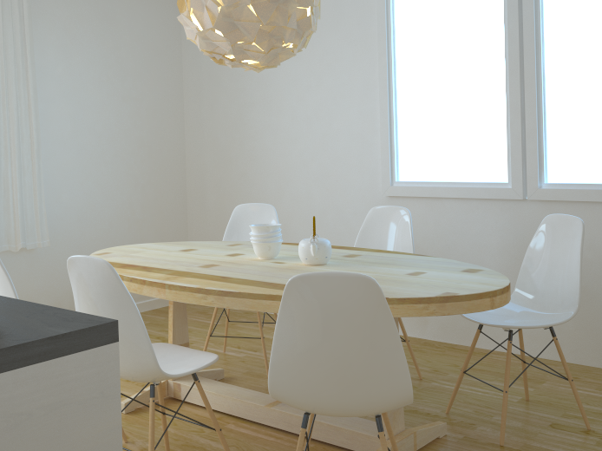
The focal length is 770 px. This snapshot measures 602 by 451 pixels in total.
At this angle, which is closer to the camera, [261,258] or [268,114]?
[261,258]

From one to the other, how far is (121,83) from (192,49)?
2.32 feet

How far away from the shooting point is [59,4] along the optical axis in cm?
514

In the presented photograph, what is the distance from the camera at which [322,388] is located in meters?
2.31

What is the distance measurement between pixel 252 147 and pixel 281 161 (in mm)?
294

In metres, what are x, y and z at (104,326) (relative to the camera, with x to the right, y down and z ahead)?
(-0.36, 0.18, 1.40)

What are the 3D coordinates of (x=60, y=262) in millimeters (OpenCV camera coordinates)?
(-1670, 257, 5283)

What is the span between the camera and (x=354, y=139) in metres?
5.12

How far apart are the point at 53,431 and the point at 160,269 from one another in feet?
6.73

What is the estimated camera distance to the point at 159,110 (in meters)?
5.90

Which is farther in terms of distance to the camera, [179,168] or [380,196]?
[179,168]

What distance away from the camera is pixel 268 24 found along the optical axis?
3.09 metres

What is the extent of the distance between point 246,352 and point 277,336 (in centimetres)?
248

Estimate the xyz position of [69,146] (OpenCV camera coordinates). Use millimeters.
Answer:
(-1622, -553, 5280)

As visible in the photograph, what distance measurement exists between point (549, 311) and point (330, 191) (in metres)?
2.08

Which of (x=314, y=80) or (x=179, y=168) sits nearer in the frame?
(x=314, y=80)

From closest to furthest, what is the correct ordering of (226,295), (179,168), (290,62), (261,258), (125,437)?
(226,295) → (125,437) → (261,258) → (290,62) → (179,168)

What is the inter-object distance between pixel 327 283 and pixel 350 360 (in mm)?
243

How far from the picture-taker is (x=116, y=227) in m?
5.65

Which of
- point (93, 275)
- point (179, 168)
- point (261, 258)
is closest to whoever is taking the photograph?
point (93, 275)

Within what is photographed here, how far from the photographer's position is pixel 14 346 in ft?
4.12

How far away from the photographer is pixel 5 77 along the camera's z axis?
4.79 metres

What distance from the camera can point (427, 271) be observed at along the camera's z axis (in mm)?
3155
